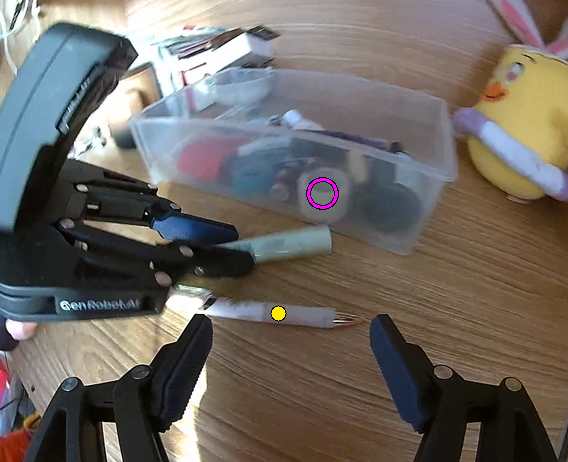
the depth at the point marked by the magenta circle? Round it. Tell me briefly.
7 inches, roughly.

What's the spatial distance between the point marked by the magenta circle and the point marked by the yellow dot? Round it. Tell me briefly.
Somewhere around 3 inches.

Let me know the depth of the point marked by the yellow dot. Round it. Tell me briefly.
About 6 inches.

